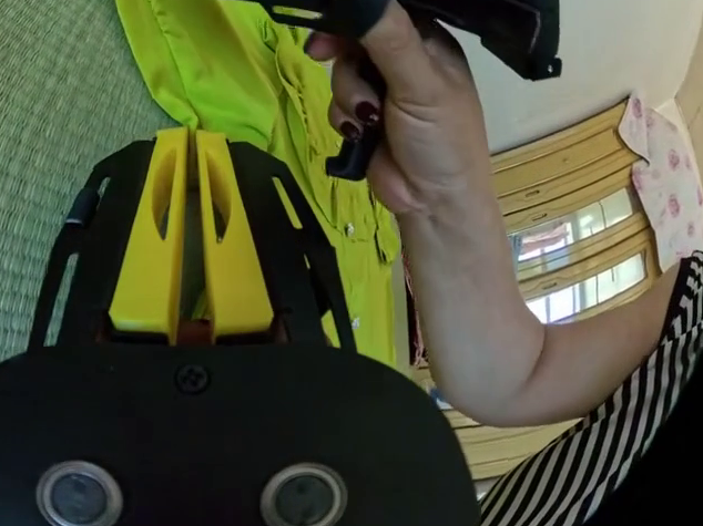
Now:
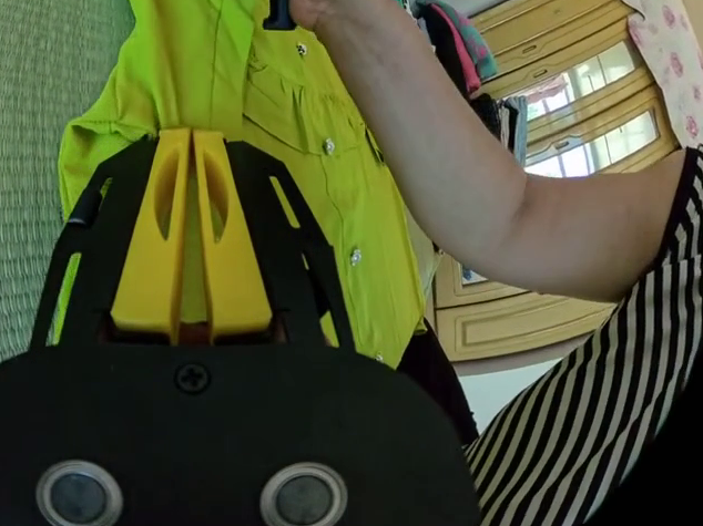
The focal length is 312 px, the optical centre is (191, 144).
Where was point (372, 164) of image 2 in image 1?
[375, 260]
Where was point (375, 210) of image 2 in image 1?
[372, 296]
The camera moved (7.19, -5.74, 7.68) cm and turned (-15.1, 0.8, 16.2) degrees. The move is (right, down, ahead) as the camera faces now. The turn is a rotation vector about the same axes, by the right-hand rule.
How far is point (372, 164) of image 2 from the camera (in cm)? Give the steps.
Same point in image 1: (375, 260)
Lens distortion: too large to triangulate
Estimated depth ≈ 46.3 cm
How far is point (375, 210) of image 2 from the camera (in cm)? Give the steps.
Same point in image 1: (372, 296)
Lens distortion: too large to triangulate
Estimated depth ≈ 41.5 cm
